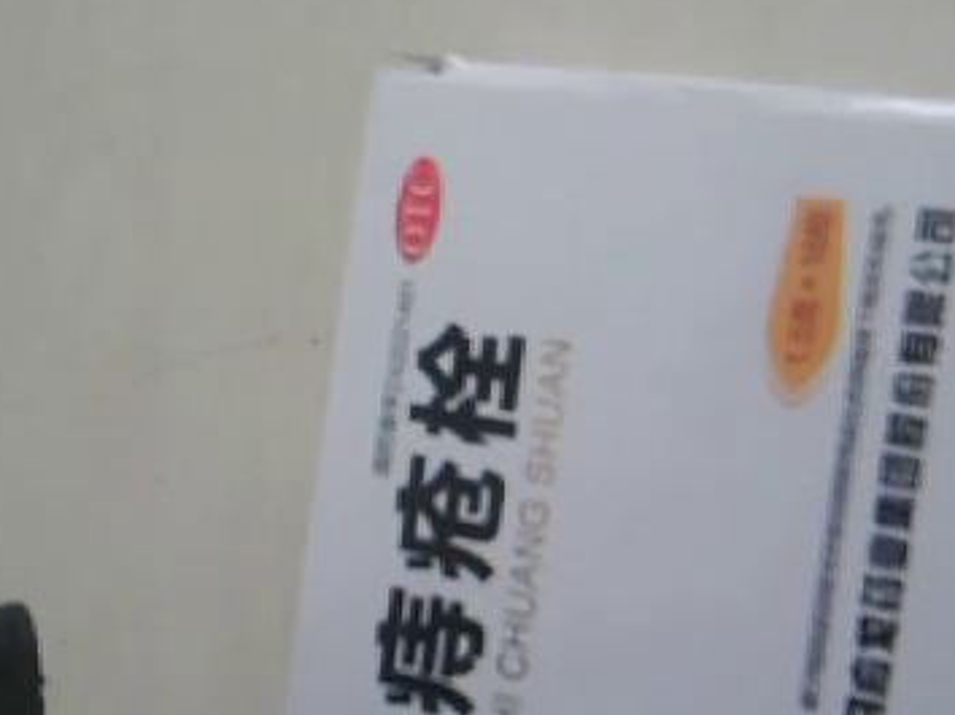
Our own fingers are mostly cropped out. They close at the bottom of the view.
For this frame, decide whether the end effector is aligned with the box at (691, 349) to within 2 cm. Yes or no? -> No.
